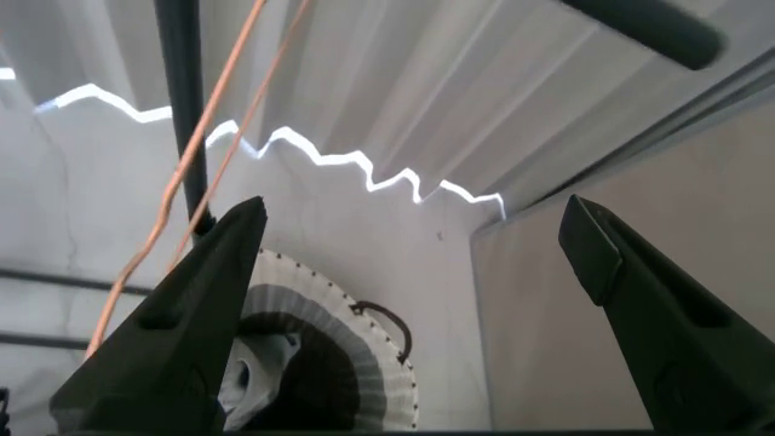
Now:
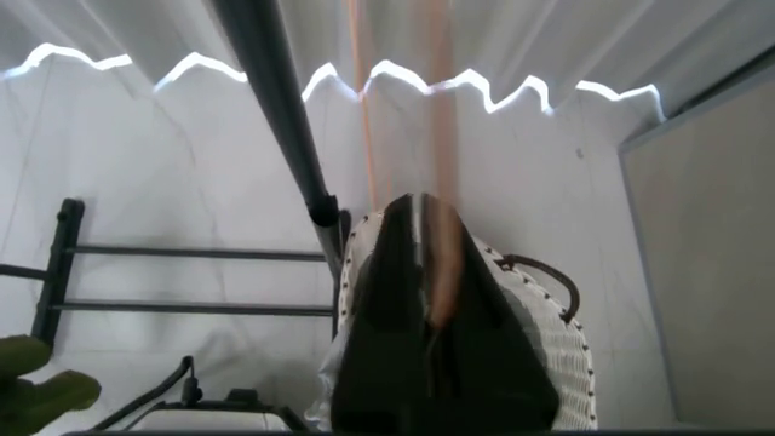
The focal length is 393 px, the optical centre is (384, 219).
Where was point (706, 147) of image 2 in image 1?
[526, 243]
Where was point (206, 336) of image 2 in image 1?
[32, 373]
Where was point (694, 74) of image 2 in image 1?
[523, 188]
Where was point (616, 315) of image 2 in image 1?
[456, 378]
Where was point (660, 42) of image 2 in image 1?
[499, 160]
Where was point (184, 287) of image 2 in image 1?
[17, 315]
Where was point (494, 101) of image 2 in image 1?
[375, 181]
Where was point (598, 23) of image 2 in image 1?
[456, 136]
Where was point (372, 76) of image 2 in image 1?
[271, 140]
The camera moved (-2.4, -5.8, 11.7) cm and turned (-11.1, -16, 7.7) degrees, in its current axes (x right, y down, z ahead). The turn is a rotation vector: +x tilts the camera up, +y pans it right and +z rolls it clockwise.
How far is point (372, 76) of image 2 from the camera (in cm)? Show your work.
In image 1: (271, 140)
Lens distortion: small
With the camera's turn undone = (271, 140) rotated by (11.1, 16, -7.7) degrees = (366, 71)
Parallax in x = 366 - 372 = -6 px, too small to triangulate
Depth ≈ 118.0 cm
